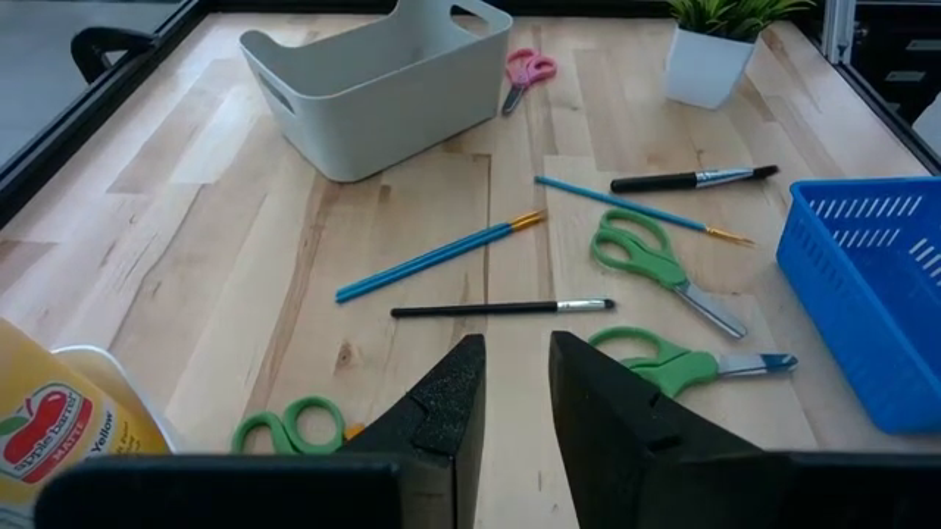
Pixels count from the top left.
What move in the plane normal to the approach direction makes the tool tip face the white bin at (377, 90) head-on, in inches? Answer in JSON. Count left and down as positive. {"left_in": 3.2, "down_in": -2.4}
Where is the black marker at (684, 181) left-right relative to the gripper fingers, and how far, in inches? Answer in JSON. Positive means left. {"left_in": -6.1}
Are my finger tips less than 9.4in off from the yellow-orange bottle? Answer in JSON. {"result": true}
